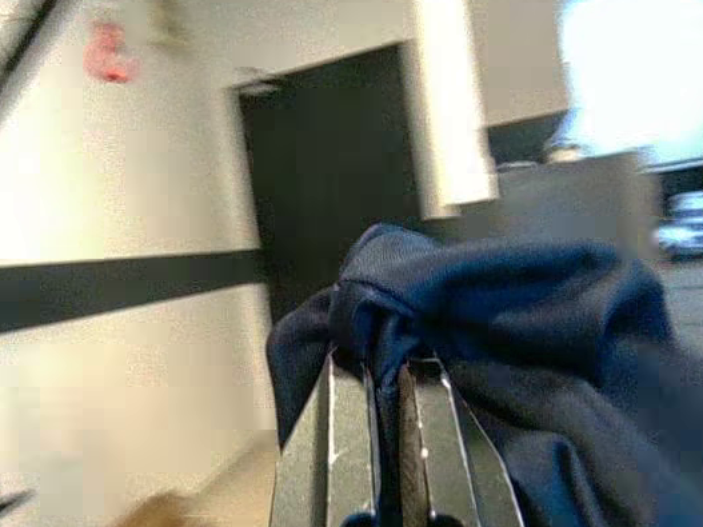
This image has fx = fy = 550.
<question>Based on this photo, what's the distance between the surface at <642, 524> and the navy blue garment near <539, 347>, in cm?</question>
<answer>3.1 cm</answer>
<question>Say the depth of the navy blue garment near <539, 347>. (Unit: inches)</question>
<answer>Its depth is about 3.9 in.</answer>
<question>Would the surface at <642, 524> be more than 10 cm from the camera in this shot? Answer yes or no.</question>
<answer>no</answer>
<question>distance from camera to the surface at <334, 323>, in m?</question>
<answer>Depth: 0.094 m.</answer>
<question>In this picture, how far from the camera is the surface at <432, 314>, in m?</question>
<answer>Maybe 0.099 m.</answer>
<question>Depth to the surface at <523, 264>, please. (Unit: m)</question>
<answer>It's roughly 0.099 m from the lens.</answer>
